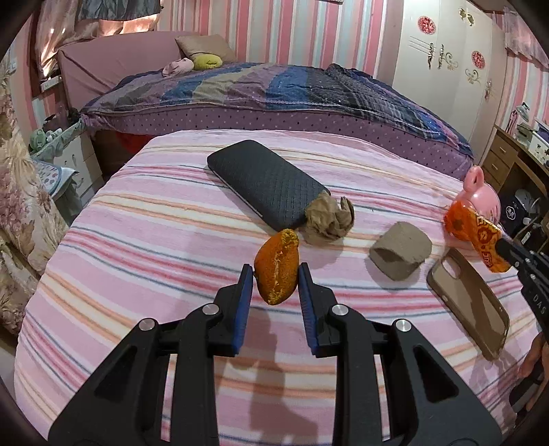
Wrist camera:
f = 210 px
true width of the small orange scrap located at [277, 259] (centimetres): 2.4
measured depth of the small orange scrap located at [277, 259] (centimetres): 11.0
